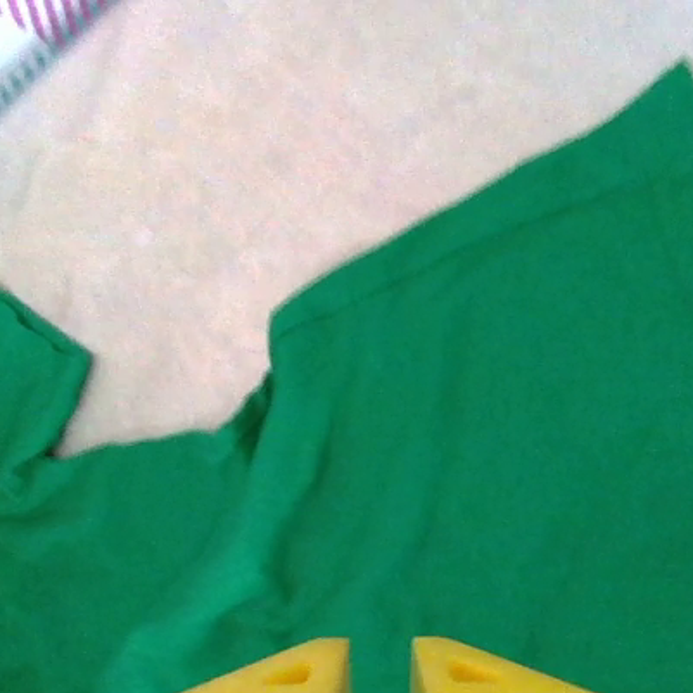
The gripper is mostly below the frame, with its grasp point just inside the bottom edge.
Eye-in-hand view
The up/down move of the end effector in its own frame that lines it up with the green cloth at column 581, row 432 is 22 mm down.
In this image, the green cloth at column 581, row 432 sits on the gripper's right.
